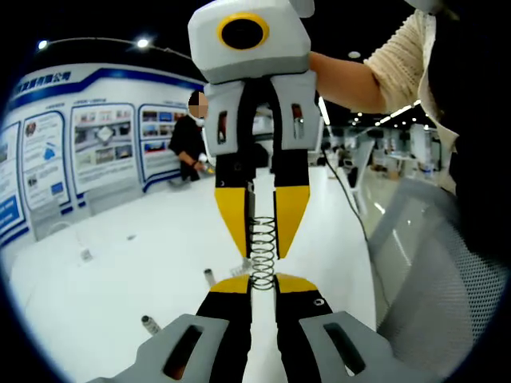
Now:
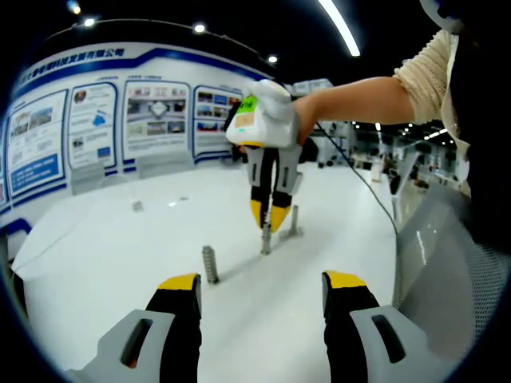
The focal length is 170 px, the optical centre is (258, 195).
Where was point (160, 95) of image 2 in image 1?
[105, 119]
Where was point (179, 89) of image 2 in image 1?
[123, 111]
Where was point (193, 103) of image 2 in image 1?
[138, 124]
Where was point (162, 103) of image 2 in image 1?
[108, 127]
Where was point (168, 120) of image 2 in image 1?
[115, 146]
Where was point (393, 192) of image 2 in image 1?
[352, 185]
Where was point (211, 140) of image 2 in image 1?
[160, 160]
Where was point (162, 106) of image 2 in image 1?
[108, 131]
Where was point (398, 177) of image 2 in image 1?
[355, 168]
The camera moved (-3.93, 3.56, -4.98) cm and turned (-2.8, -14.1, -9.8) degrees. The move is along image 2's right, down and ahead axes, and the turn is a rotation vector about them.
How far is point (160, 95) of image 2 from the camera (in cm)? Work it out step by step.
Match in image 1: (105, 119)
Lens distortion: too large to triangulate
Estimated depth ~ 162.0 cm
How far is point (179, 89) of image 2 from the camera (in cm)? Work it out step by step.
Match in image 1: (123, 111)
Lens distortion: too large to triangulate
Estimated depth ~ 178.5 cm
